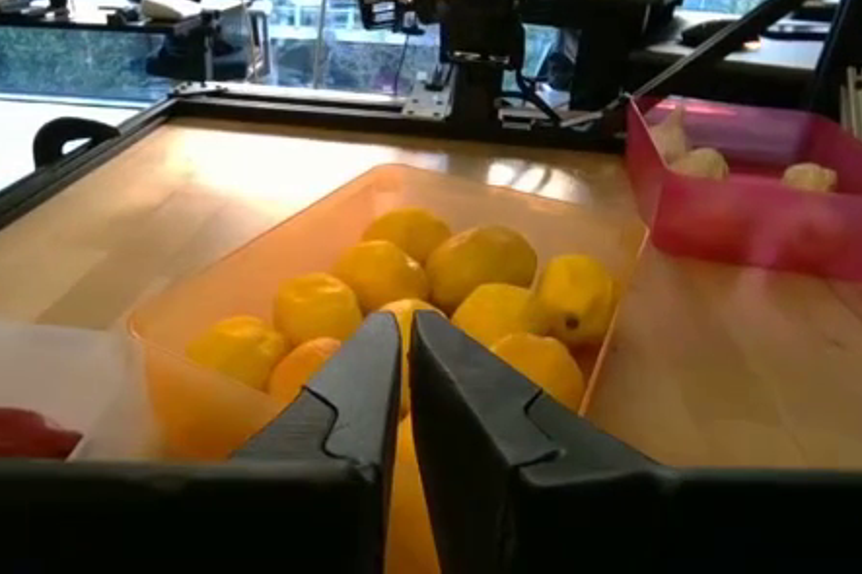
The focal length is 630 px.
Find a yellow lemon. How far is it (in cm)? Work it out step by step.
Position in the image: (316, 312)
Endpoints: (273, 312), (356, 303)
Size in the image = sqrt((356 - 273)**2 + (312 - 303)**2) = 83 px
Real size ~ 4.4 cm
Distance from the camera = focal length * real size / size in the image = 630 * 4.4 / 83 = 33.4 cm
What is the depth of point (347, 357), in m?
0.084
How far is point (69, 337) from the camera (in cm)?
26.9
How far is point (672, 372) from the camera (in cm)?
35.3
